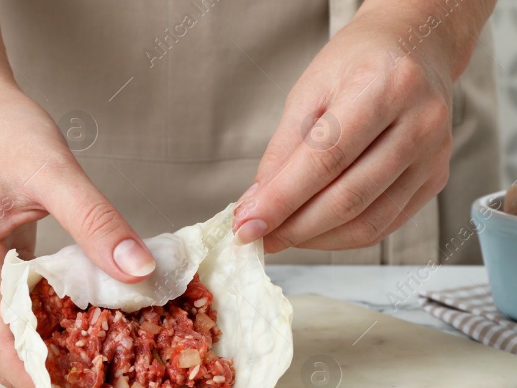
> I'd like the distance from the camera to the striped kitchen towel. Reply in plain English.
Looks like 24.9in.
